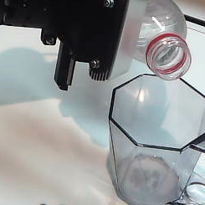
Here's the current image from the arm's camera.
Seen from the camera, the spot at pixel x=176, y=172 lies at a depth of 30.2 cm.
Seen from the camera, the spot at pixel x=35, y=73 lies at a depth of 47.2 cm.
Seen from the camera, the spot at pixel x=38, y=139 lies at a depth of 40.2 cm.
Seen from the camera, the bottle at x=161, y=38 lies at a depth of 27.1 cm.
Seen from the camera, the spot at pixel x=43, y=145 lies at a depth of 39.7 cm.
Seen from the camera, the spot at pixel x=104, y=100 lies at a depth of 44.2 cm.
